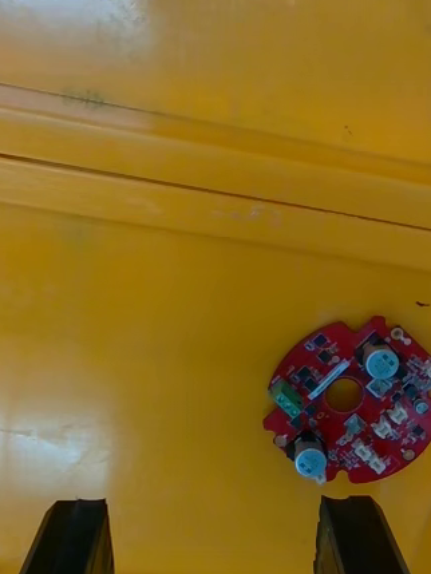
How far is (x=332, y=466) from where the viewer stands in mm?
288

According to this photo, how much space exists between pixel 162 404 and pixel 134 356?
1.25 inches

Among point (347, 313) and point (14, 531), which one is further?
point (14, 531)

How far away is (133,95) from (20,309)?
0.116 meters

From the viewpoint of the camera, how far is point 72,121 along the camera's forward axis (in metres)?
0.171

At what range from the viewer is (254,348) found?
0.274 meters

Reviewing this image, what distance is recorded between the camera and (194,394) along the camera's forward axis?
0.922 ft

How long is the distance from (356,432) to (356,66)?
183 mm

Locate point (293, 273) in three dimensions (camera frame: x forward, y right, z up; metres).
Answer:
(0.261, 0.039, 0.007)

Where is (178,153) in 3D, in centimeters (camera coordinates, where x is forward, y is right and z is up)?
(17.5, -1.2, 4.5)

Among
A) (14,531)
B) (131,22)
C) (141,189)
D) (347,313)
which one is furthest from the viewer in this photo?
(14,531)

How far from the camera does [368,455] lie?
281 millimetres

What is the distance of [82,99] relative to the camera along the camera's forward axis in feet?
0.748

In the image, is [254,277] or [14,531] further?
[14,531]

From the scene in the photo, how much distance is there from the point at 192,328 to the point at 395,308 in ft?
0.345

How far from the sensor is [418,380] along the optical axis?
10.73 inches

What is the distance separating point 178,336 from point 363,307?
3.76 inches

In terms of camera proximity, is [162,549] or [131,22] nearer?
[131,22]

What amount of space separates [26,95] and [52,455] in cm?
18.6

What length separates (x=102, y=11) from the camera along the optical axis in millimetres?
216

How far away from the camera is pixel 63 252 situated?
0.250 meters

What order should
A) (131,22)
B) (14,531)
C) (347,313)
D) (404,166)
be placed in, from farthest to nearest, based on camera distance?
(14,531) → (347,313) → (404,166) → (131,22)

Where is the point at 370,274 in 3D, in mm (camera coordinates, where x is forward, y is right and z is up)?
(264, 78, 6)
